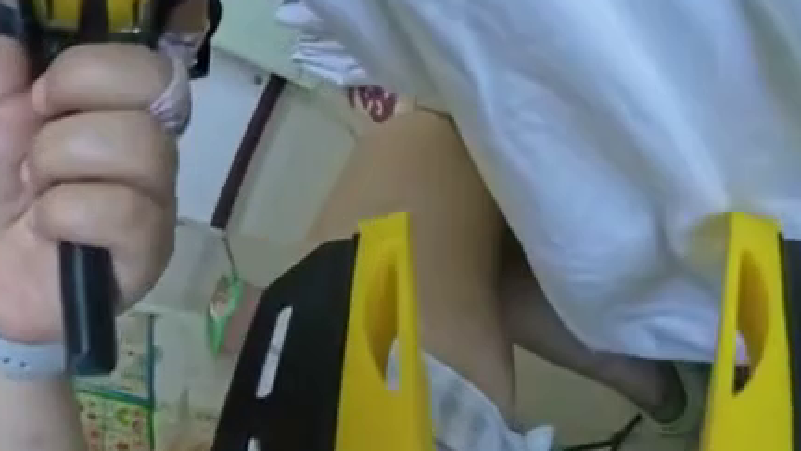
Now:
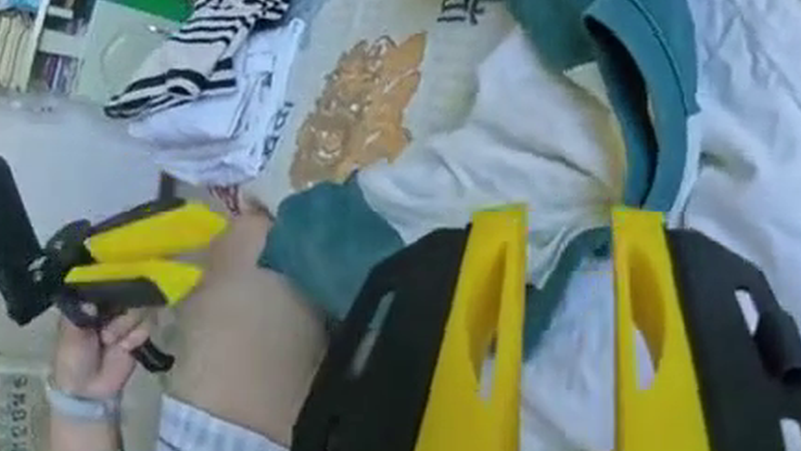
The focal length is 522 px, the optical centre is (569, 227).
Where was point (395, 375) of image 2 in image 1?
on the gripper
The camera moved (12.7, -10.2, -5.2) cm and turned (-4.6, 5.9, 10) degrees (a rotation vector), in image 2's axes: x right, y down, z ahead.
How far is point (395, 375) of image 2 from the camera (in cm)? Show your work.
Same point in image 1: it moves with the camera, so can't triangulate
Depth ~ 7.8 cm
